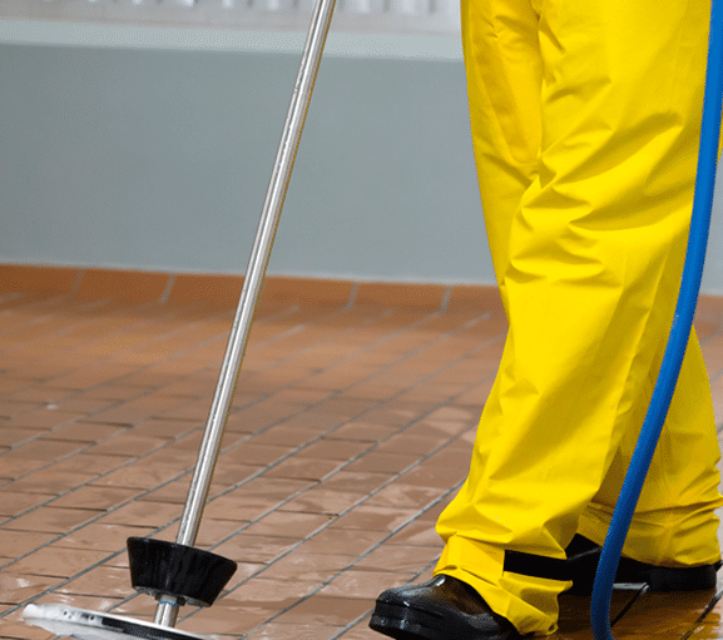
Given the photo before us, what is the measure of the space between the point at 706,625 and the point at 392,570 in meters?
0.61

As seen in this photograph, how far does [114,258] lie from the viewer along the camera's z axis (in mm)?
10119

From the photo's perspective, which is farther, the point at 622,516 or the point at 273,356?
the point at 273,356

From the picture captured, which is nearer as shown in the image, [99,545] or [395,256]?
[99,545]

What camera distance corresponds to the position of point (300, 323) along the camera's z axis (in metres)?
9.21

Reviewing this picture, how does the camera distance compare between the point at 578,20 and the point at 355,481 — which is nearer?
the point at 578,20

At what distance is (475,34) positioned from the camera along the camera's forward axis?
14.4ft

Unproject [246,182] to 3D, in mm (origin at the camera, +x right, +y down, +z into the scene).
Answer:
(-327, -391, 9962)

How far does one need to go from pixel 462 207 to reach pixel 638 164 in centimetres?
578

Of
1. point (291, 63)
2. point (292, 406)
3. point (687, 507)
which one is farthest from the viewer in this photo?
point (291, 63)

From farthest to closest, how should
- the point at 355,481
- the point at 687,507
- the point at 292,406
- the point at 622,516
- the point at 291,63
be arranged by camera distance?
the point at 291,63 → the point at 292,406 → the point at 355,481 → the point at 687,507 → the point at 622,516

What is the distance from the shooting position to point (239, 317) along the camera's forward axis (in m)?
3.97

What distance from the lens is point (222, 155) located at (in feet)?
32.8

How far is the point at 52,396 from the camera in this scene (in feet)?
23.8

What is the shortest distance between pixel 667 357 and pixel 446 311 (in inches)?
230

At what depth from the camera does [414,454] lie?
20.9 ft

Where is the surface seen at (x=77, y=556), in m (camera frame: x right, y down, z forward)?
(-0.40, 0.33, 4.90)

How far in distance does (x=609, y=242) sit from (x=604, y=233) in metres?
0.01

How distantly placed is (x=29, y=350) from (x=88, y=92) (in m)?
1.89

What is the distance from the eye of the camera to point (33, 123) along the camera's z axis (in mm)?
10127

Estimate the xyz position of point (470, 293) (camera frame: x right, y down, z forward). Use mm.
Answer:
(303, -73, 9735)

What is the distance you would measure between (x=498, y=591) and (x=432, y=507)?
148cm

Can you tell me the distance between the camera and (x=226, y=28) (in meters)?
9.94
